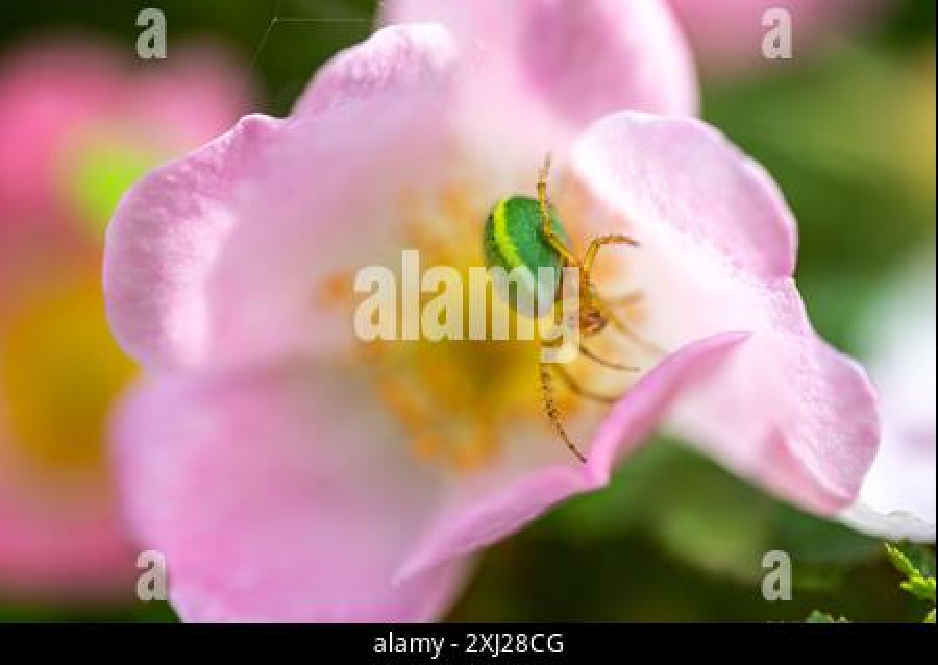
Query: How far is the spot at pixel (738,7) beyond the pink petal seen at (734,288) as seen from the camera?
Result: about 2.7 centimeters
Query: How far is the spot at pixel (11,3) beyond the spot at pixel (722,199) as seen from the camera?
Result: about 4.4 centimeters
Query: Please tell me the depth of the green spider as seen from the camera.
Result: about 14.5 centimeters
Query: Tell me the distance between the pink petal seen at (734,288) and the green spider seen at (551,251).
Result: about 1.2 centimeters
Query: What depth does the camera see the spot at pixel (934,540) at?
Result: about 14.4 centimeters
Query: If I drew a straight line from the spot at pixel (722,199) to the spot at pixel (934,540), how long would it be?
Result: about 2.5 centimeters
